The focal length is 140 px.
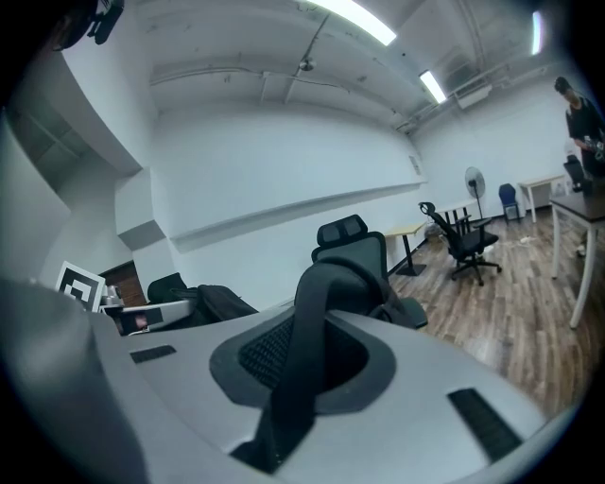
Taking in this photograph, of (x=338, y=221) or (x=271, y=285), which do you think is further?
(x=271, y=285)

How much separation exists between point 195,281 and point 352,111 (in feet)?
11.643

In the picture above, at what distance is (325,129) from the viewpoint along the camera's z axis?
70.35 inches

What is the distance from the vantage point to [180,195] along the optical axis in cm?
103.5

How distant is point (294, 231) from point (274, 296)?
0.732 m

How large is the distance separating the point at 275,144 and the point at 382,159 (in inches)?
77.97

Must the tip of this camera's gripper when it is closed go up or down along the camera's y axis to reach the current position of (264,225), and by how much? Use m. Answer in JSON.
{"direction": "up", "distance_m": 0.190}

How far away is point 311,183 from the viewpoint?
156.8cm

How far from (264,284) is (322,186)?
1267 millimetres

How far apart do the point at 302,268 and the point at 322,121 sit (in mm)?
2142

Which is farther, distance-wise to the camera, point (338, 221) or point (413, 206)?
point (413, 206)

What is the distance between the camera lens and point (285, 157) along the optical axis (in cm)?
148.8

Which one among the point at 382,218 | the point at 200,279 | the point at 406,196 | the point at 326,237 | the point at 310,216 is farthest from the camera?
the point at 406,196

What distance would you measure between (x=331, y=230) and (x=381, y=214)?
165.8 centimetres

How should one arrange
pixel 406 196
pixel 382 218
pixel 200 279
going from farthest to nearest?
pixel 406 196, pixel 382 218, pixel 200 279

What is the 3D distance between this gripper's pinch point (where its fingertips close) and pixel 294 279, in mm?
1462

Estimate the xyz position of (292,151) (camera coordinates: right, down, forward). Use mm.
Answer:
(-130, -1026, 1531)

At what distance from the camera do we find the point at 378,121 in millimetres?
2460

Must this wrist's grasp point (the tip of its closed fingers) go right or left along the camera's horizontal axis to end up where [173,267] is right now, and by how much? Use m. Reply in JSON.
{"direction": "left", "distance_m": 1.082}

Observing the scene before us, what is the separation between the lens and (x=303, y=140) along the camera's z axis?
1.612 meters

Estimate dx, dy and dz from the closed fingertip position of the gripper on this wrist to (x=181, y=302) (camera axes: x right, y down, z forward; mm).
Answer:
(-152, 31, 38)

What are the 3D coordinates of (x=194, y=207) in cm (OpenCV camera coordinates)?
(-98.1, -27.9, 108.4)

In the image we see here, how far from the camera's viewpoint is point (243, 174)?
1288 millimetres

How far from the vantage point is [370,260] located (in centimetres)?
87.6

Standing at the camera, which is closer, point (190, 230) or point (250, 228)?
point (190, 230)

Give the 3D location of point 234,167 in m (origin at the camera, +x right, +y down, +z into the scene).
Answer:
(-0.684, -0.706, 1.259)

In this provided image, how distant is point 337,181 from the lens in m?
1.728
